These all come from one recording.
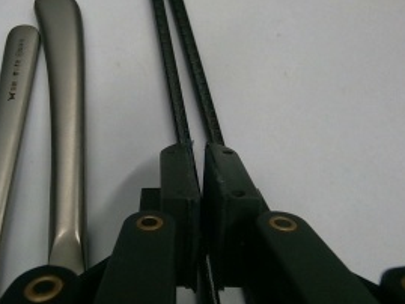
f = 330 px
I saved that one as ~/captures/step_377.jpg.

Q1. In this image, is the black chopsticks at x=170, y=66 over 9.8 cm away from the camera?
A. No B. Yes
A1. B. Yes

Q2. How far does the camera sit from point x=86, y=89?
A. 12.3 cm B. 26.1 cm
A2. A. 12.3 cm

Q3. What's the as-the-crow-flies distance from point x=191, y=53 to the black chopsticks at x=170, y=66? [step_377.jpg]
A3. 1.2 cm

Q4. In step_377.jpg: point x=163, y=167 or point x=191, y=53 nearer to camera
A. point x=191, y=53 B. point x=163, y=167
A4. B. point x=163, y=167

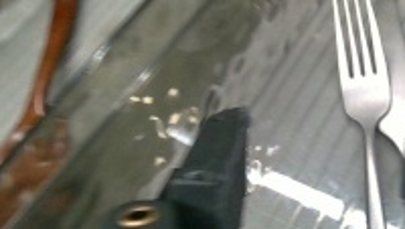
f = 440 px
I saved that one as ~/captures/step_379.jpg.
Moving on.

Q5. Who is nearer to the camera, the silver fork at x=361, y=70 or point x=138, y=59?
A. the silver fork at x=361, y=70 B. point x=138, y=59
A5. B. point x=138, y=59

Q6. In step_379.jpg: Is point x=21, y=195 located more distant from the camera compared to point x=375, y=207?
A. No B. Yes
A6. A. No

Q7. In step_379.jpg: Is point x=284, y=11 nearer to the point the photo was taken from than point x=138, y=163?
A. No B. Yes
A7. A. No

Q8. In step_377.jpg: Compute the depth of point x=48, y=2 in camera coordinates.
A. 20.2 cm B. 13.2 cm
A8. B. 13.2 cm

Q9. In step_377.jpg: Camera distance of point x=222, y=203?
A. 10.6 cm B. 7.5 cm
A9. B. 7.5 cm

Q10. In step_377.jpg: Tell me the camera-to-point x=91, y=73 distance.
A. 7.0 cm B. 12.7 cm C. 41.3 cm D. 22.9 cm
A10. B. 12.7 cm

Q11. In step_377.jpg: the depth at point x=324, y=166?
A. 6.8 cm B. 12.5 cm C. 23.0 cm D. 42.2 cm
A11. B. 12.5 cm

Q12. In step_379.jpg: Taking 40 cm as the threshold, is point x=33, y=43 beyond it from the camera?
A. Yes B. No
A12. B. No

